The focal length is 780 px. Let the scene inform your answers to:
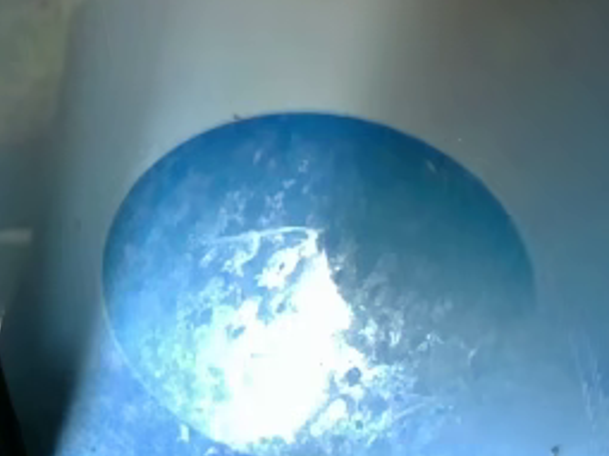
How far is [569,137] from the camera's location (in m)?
0.070

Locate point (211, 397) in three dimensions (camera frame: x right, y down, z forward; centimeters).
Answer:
(-1.0, 1.9, 8.9)

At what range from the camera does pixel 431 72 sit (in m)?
0.068

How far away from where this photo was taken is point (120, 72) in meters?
0.072

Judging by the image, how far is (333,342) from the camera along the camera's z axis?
3.27 inches

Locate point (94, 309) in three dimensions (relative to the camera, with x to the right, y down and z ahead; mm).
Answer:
(-22, 9, 85)

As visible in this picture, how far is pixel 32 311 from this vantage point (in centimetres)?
8.6

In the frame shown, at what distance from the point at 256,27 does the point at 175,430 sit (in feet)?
0.159

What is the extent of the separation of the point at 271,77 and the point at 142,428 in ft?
0.150

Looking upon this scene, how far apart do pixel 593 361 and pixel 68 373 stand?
58 millimetres

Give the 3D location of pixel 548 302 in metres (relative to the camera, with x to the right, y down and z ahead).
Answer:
(0.025, 0.007, 0.079)

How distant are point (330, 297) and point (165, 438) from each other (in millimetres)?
28

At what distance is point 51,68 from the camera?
0.072 meters

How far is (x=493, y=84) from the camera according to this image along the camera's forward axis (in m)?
0.068

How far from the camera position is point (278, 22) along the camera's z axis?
0.068 metres

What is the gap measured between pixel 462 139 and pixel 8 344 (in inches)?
2.16

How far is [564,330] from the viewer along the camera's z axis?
80 millimetres

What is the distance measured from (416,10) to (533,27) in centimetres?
1.0
